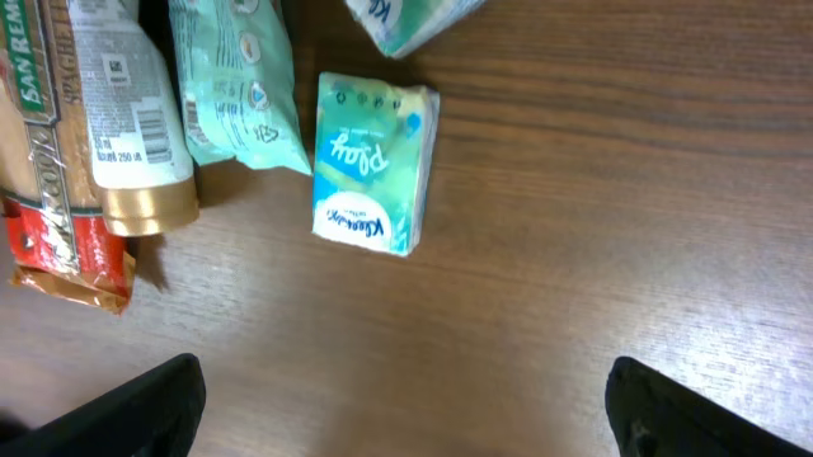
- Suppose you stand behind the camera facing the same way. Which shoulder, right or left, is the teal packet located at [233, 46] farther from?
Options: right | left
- right
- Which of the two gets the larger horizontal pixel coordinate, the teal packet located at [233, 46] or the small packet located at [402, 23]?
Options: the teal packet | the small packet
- the small packet
